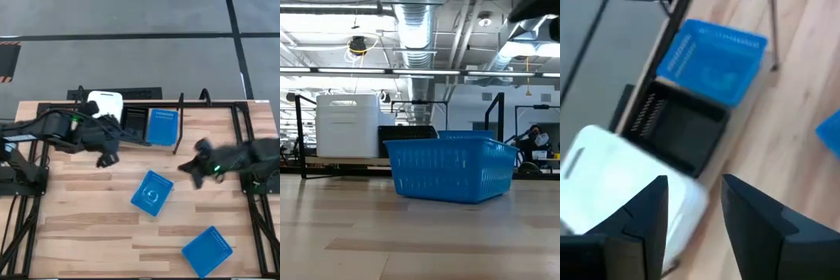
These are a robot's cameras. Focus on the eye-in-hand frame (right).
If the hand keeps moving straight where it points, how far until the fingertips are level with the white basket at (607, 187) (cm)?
23.3cm
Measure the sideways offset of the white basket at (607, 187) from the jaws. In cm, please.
left by 10.6cm
